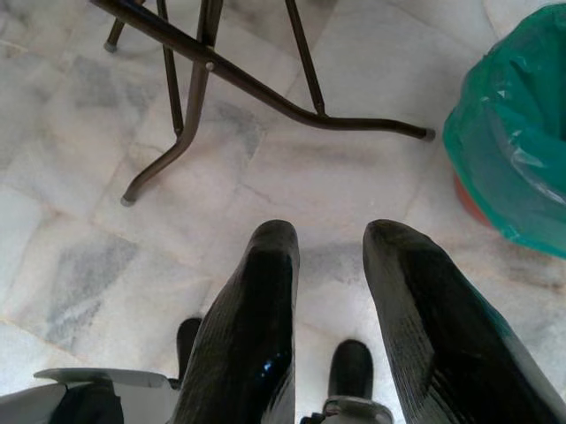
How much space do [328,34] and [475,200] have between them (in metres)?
0.522

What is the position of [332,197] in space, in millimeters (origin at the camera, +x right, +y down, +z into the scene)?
(97, -24, 713)

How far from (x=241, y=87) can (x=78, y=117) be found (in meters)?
0.590

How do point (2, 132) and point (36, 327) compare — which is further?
point (2, 132)

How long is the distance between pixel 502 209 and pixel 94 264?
751mm

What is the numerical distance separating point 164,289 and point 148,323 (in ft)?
0.238

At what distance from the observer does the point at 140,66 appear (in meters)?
0.859

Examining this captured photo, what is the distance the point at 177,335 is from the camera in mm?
685

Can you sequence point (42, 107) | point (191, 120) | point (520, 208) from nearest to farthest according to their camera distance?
point (520, 208), point (191, 120), point (42, 107)

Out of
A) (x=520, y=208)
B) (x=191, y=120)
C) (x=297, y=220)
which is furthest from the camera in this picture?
(x=297, y=220)

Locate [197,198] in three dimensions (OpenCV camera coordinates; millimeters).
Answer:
(-182, -23, 752)

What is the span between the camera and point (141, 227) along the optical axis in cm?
75.6

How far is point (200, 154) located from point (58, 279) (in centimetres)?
40.2

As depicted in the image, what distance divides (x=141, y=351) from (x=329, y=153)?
539 mm

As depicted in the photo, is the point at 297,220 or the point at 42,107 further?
the point at 42,107

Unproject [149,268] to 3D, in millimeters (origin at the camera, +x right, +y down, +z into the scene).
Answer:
(-277, 120, 732)

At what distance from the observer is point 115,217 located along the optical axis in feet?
2.532

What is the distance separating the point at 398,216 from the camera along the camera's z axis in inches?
26.98

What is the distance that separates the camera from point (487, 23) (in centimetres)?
76.5

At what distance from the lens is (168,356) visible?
0.682 meters

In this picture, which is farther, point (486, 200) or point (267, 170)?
point (267, 170)

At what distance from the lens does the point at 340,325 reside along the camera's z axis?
2.145ft

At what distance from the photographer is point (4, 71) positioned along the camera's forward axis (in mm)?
926
